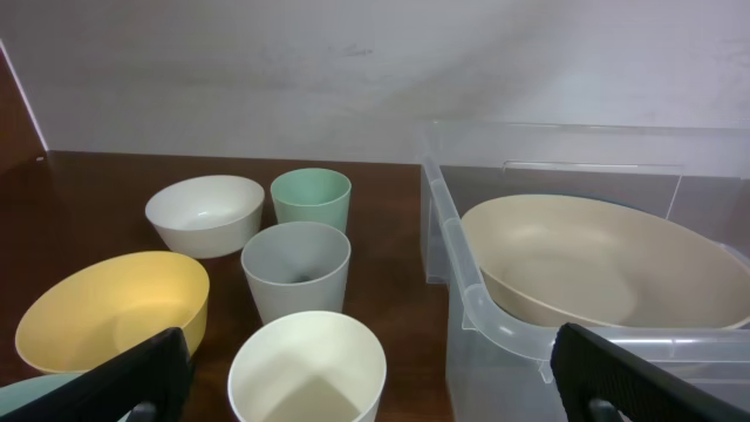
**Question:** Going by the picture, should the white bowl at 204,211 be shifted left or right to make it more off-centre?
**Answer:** left

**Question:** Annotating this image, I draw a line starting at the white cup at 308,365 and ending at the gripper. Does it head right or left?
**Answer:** right

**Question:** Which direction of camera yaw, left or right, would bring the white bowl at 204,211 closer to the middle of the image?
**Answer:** left

